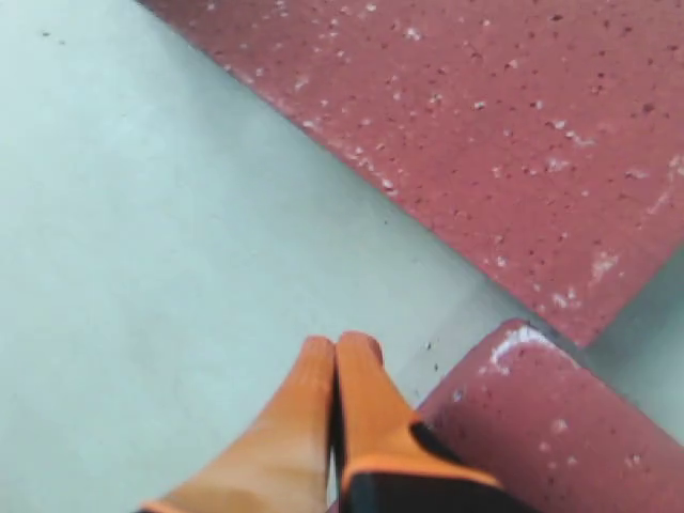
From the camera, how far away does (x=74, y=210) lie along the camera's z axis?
0.240 meters

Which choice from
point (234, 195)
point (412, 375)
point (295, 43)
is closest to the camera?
point (295, 43)

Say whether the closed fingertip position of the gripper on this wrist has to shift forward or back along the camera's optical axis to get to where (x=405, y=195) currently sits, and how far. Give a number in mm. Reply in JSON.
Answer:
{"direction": "forward", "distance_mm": 35}

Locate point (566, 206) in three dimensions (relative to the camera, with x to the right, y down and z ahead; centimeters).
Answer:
(6.1, -0.7, 14.4)

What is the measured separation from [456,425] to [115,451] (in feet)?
0.523

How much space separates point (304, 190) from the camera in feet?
0.705

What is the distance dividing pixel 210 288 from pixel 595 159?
6.07 inches

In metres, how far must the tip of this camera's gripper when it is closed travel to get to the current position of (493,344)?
0.053

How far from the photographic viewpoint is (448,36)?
0.500ft

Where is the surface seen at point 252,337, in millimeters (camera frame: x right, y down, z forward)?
(-36, 43, 218)

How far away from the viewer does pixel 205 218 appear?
225 mm

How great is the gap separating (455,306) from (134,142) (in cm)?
15.5

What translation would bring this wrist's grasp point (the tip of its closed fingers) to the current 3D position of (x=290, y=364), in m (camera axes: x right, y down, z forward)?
(-0.020, 0.021, 0.094)

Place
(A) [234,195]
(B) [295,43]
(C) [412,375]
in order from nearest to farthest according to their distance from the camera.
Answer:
(B) [295,43] < (C) [412,375] < (A) [234,195]

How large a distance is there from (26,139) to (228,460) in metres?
0.233

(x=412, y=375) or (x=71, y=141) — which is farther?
(x=71, y=141)

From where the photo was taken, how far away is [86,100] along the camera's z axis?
241mm

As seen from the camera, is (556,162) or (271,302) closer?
(556,162)

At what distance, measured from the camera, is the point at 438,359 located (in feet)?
0.655

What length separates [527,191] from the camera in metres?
0.146

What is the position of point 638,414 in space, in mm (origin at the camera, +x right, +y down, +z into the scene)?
(78, 47, 139)

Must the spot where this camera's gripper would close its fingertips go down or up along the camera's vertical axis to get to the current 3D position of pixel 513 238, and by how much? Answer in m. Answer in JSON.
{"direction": "up", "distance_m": 0.030}

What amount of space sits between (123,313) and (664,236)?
20.6 cm

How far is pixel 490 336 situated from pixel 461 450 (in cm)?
3.3

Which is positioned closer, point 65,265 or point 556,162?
point 556,162

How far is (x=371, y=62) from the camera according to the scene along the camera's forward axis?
0.158 metres

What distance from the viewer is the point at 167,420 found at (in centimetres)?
22.6
